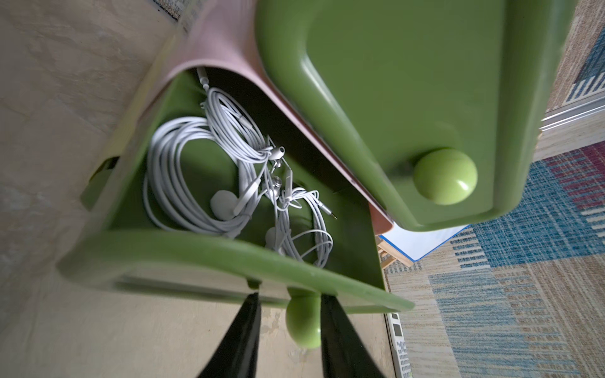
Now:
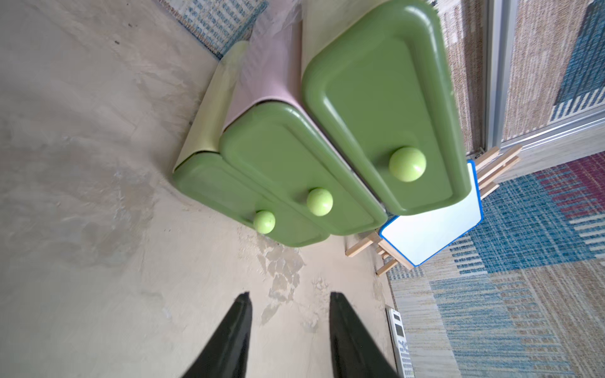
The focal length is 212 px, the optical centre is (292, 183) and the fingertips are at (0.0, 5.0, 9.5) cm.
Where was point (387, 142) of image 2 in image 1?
[416, 143]
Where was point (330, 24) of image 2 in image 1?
out of view
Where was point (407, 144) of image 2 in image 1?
[446, 145]
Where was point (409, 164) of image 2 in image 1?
[453, 180]
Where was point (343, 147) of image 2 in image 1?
[336, 146]
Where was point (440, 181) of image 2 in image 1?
[483, 193]
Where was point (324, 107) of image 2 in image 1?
[305, 78]
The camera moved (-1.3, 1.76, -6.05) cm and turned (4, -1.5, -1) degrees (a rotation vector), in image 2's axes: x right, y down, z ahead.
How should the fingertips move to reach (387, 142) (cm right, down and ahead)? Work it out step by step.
In image 1: (416, 143)
Lens distortion: small
Without the rotation = (416, 143) rotated by (-4, 1.5, 1) degrees = (423, 160)
Shift in x = 423 − 387 = 36 px
Pixels from centre = 423 − 292 = 131 px
Depth = (focal length × move right − pixels from centre × move ahead) ÷ shift = (212 × (-1.3) − 131 × (-6.05)) ÷ 36 = (-275.6 − (-792.55)) ÷ 36 = 516.95 ÷ 36 = 14.4 cm
Right of the camera ≈ 6.5 cm
Down from the camera ≈ -2.6 cm
Offset = (right, down, depth) − fingertips = (6.5, -2.6, 14.4) − (0.0, 5.0, 9.5) = (6.5, -7.6, 4.9) cm
Between the fingers? no
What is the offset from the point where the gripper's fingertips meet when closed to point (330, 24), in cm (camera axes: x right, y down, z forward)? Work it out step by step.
In image 1: out of view, so can't triangulate
Depth by eye ≈ 12.1 cm
Right of the camera ≈ 2.2 cm
Down from the camera ≈ -8.6 cm
Offset = (right, down, depth) − fingertips = (2.2, -8.6, 12.1) − (0.0, 5.0, 9.5) = (2.2, -13.6, 2.6) cm
Between the fingers? no
